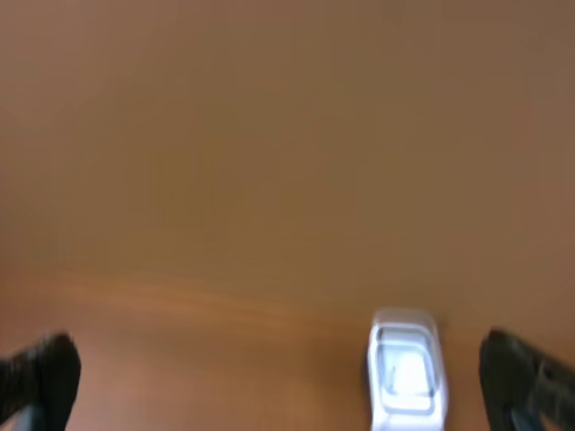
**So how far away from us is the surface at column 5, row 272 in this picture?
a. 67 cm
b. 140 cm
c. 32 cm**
a.

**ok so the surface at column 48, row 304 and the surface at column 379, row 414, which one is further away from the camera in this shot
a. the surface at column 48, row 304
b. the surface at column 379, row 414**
a.

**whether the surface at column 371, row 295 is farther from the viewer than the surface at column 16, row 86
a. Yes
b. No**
a.

